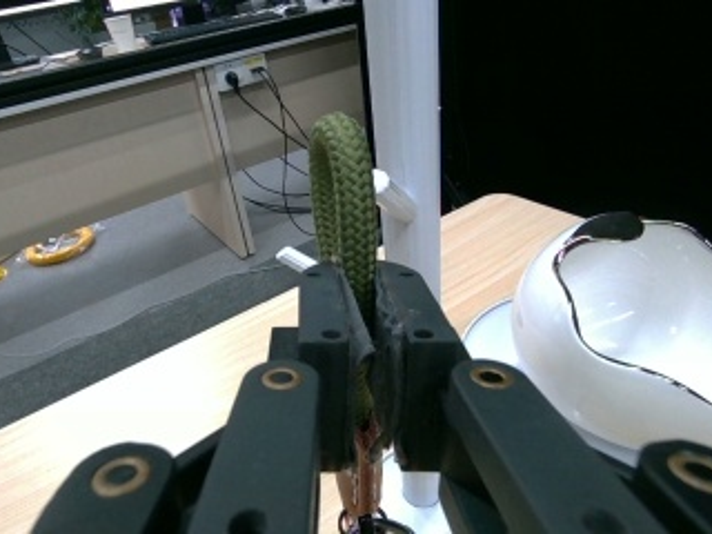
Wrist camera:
The camera depth at the surface at (x=261, y=174) is 2.08 metres.
The photo places the surface at (x=81, y=357) at a depth of 1.39 metres.
Along the camera's viewing axis, the short side peg at (x=392, y=194) is 0.15 metres out.
